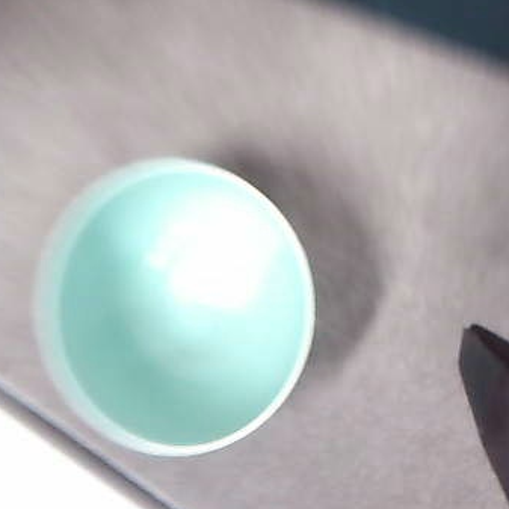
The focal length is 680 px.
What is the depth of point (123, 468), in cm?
34.0
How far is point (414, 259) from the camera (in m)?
0.311
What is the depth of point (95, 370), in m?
0.302
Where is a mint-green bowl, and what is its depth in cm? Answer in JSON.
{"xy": [175, 299], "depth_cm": 33.7}
